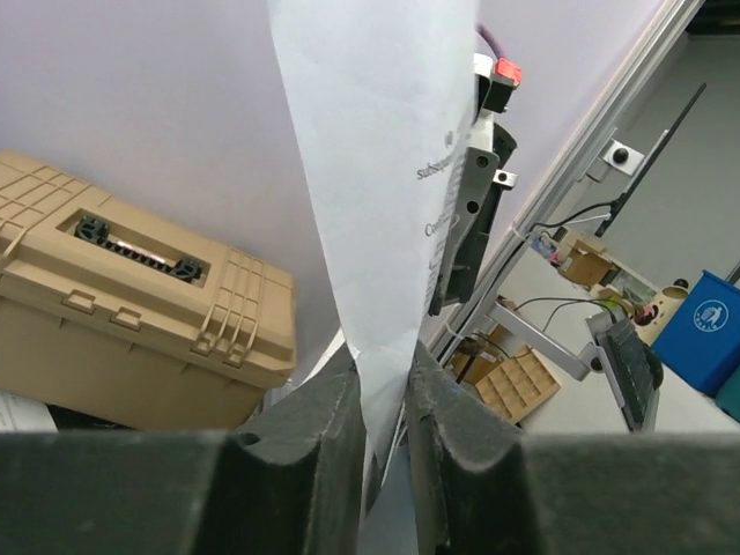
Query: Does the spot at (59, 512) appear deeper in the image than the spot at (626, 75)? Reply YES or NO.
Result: NO.
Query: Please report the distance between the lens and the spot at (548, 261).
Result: The picture puts the spot at (548, 261) at a depth of 3786 mm.
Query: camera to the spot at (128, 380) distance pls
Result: The distance from the camera to the spot at (128, 380) is 611 mm.
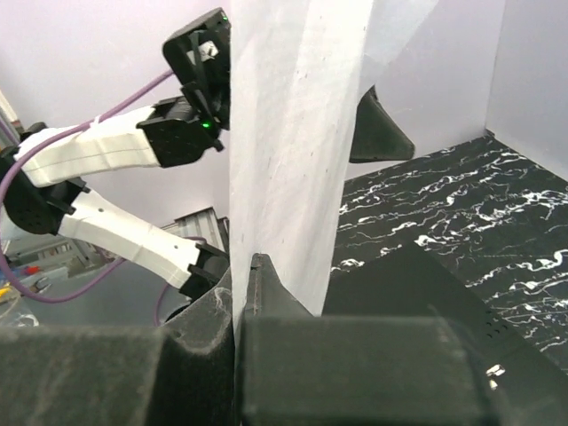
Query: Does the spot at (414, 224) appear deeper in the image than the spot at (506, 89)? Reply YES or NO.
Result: NO.
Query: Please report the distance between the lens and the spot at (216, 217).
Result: The picture puts the spot at (216, 217) at a depth of 923 mm.
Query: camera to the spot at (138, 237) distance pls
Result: The distance from the camera to the spot at (138, 237) is 549 mm.
